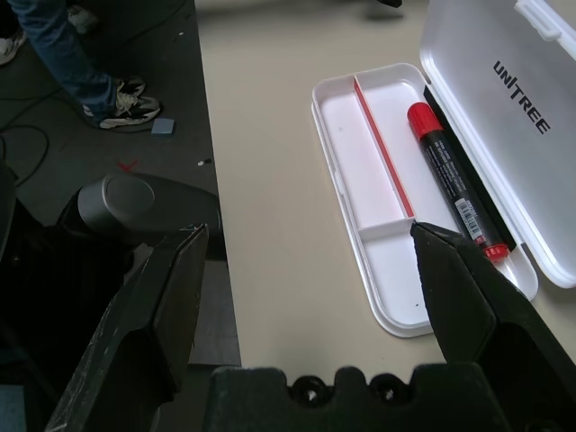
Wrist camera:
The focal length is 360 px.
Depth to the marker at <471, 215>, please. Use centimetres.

20.5cm

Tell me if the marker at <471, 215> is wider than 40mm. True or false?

false

